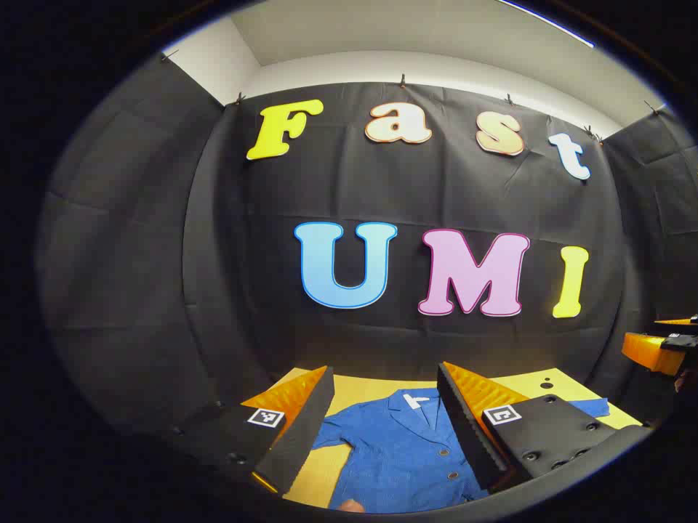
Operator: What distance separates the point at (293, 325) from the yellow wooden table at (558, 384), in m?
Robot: Approximately 1.055m.
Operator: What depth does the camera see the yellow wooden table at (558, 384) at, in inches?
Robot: Its depth is about 18.3in.
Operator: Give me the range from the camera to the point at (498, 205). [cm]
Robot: About 65.3cm.
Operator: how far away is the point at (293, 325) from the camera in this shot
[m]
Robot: Estimated at 0.835m.
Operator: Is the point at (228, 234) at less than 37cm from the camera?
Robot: nope
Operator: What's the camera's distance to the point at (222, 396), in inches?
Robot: It's roughly 29.0in from the lens.
